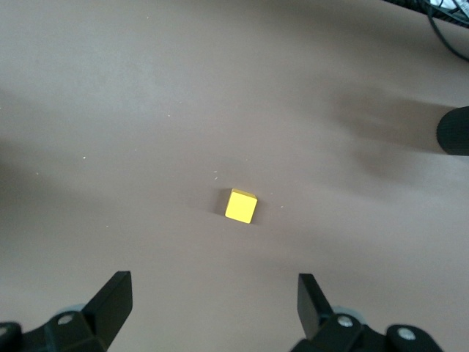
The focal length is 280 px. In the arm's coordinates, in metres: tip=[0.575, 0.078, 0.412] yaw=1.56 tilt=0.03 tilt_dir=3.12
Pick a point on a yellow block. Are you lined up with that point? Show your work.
Yellow block: at (242, 203)
Spot straight below the gripper: (229, 189)
Offset right in the image ≈ 0.024 m
Offset up in the image ≈ -0.020 m
Image right, in the arm's axes = (cos(yaw), sin(yaw)) = (cos(1.56), sin(1.56)) = (0.011, 1.000)
Image up, in the arm's axes = (-sin(yaw), cos(yaw)) = (-1.000, 0.011)
Move = offset right × image right + offset up × image up = 0.024 × (0.011, 1.000) + (-0.020) × (-1.000, 0.011) = (0.020, 0.024) m
Goal = tip + move = (0.575, 0.078) + (0.020, 0.024) = (0.595, 0.102) m
Distance to move = √(0.020² + 0.024²) = 0.031 m
Lined up (within 0.02 m)? 0.031 ≥ 0.02, so no
